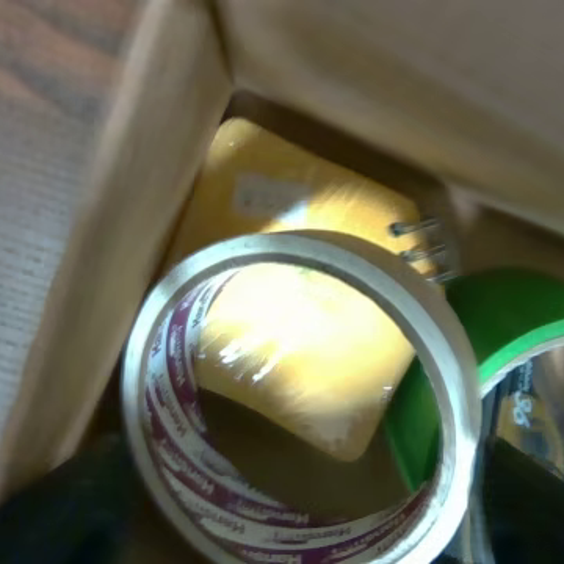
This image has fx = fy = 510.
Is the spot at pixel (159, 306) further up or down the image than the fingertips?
up
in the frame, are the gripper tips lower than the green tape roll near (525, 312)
yes
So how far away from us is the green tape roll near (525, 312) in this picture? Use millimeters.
roughly 133 mm
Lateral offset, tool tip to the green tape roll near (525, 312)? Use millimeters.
right 60 mm
